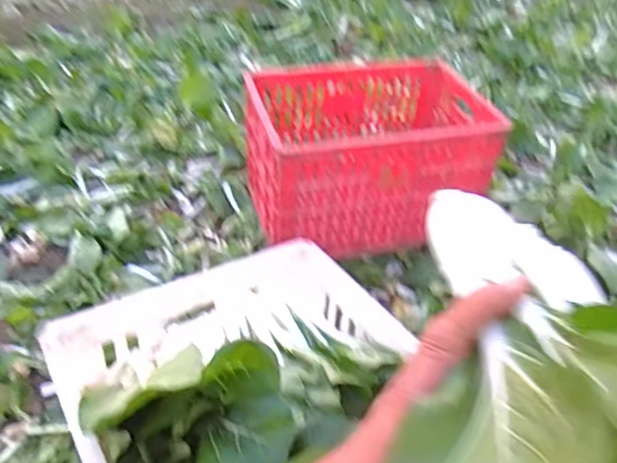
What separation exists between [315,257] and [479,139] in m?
0.477

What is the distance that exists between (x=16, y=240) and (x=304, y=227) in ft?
2.115

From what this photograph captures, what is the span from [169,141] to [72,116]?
38.0 cm

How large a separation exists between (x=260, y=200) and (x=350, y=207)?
0.227 meters

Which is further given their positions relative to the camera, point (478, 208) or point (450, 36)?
point (450, 36)

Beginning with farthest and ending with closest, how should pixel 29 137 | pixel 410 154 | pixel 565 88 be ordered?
pixel 565 88
pixel 29 137
pixel 410 154

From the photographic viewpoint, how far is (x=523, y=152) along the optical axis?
1700 mm

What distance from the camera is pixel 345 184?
1066mm

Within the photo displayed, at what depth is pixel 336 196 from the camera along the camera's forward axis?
108.3 centimetres

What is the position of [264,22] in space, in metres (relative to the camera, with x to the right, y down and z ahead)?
(-0.214, -1.012, 2.583)

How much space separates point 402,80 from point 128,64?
121.6 cm

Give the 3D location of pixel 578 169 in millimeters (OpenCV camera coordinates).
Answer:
(814, -188, 1613)

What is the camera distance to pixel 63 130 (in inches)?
64.74

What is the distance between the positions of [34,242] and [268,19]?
1.837m

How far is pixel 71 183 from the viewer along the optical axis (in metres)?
1.353

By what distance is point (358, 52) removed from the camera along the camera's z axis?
7.852 ft

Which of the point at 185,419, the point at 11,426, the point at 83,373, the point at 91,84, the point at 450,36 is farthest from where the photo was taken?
the point at 450,36

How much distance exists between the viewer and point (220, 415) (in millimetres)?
465

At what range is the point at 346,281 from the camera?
2.353ft

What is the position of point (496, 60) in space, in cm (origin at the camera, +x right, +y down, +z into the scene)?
(78.9, -71.7, 224.4)

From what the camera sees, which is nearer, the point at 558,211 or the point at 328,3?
the point at 558,211

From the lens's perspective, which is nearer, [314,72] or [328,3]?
[314,72]

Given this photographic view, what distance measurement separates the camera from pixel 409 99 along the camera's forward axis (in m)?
1.392
